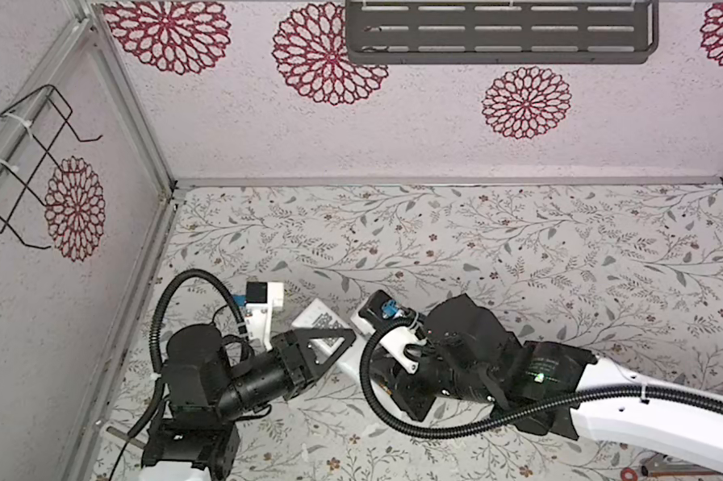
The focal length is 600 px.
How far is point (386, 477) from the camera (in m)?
0.861
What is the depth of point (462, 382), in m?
0.617
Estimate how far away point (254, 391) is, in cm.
68.2
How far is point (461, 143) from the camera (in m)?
1.226
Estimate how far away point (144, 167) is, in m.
1.209
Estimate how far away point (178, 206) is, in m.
1.226
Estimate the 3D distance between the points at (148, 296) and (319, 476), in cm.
47.4
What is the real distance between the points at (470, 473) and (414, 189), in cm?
58.0
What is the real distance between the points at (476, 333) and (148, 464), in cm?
34.3
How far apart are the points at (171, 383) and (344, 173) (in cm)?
72.6
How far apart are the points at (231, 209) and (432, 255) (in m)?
0.414
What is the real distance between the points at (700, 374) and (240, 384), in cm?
71.5
